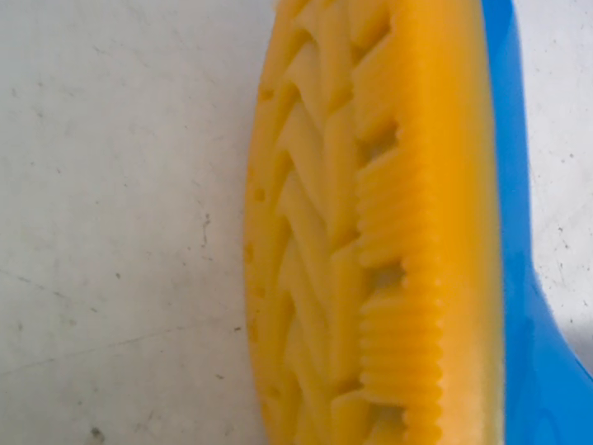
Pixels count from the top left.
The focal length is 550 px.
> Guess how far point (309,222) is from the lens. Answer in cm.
About 9.0 cm.
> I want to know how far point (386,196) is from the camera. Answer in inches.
The camera is 2.6 in from point (386,196).
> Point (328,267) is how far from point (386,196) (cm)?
Estimated: 1.7 cm.
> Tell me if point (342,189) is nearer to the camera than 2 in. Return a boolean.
false
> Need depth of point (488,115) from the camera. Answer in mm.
It's 66 mm away.
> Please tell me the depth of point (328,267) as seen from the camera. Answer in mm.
It's about 80 mm away.
